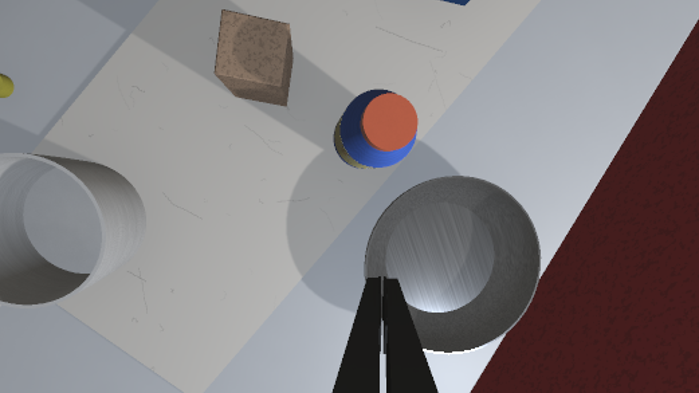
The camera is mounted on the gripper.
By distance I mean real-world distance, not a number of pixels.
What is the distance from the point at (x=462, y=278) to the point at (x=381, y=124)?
19.2 centimetres
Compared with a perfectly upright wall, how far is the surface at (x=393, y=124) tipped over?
90°
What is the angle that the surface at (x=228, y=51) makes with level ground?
0°
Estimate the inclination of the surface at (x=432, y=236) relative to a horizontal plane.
0°
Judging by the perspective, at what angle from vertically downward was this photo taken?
6°
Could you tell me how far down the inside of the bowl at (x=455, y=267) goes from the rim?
3.9 centimetres
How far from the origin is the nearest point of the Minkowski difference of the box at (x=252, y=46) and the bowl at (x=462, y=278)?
10.6 centimetres
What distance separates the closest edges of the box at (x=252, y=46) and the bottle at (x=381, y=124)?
4.0 centimetres
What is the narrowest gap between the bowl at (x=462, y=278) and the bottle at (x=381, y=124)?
2.5 centimetres
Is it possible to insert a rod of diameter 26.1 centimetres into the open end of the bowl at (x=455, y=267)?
Nope
